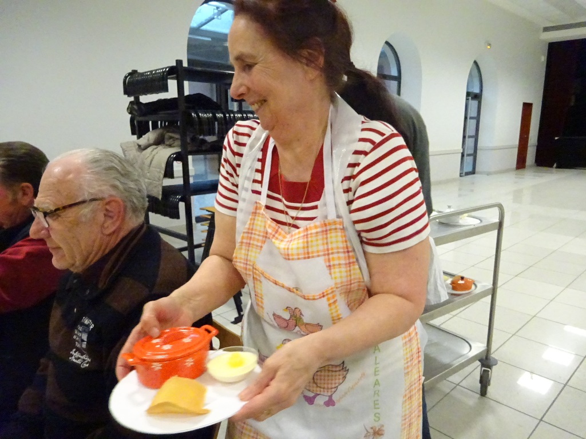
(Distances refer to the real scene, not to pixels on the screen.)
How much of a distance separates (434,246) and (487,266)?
3.12m

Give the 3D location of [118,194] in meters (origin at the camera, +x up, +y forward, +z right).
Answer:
(0.08, 1.24, -0.53)

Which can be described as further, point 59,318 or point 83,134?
point 83,134

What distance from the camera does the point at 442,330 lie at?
7.93 feet

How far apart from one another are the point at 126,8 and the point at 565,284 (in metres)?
5.11

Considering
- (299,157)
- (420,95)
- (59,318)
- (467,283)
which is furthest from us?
(420,95)

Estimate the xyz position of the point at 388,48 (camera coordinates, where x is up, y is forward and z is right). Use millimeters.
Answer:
(3618, 8625, 2023)

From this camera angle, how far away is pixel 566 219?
6082mm

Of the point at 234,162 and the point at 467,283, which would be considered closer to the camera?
the point at 234,162

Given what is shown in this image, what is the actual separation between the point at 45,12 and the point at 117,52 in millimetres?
700

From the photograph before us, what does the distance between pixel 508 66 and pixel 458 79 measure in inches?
109

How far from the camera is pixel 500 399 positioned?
86.0 inches

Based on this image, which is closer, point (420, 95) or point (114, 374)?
point (114, 374)

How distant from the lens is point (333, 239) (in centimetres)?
85

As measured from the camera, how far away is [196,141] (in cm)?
294

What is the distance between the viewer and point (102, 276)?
1.13 m

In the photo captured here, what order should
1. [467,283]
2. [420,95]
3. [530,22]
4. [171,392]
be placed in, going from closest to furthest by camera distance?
[171,392], [467,283], [420,95], [530,22]

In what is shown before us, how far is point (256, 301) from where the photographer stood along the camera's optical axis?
99 cm

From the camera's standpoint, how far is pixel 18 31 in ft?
12.2

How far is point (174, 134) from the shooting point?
2922 mm

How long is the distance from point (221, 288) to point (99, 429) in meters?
0.51

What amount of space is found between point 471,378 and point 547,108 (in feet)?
44.5

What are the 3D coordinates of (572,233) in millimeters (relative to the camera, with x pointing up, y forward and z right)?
(-184, 5367, 3672)
